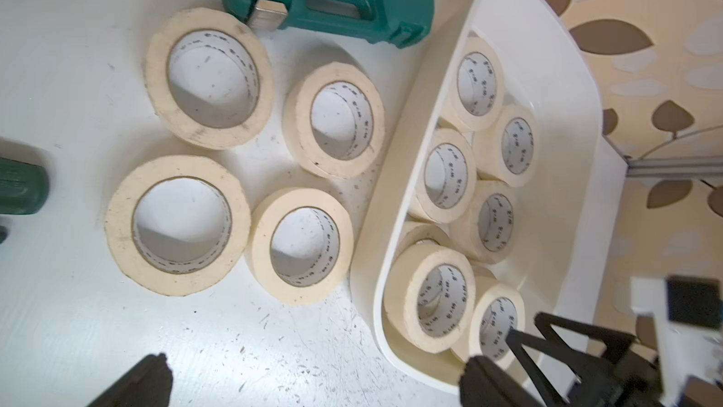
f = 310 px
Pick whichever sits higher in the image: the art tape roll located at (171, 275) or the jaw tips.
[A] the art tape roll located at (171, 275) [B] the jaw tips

A

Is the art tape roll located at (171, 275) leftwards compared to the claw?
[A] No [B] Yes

B

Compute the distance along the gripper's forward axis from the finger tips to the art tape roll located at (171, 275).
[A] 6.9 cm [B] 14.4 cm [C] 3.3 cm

B

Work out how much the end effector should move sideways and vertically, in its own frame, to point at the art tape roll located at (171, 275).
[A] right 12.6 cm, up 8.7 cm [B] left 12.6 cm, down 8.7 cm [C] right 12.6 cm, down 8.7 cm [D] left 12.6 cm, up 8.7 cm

B

